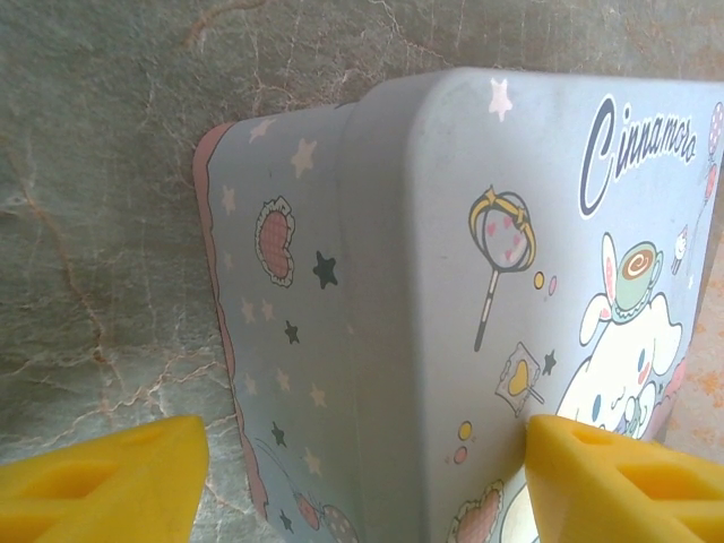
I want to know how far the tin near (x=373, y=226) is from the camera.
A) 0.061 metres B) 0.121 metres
A) 0.061 metres
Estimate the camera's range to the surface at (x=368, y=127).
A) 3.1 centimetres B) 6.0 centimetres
B) 6.0 centimetres
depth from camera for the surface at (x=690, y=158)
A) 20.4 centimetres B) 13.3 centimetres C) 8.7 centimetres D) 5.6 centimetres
B) 13.3 centimetres
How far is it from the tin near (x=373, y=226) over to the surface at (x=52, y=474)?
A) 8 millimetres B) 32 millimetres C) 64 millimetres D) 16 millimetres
C) 64 millimetres
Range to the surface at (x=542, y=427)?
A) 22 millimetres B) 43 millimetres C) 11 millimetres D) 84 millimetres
D) 84 millimetres
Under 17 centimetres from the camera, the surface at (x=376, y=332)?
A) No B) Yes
B) Yes
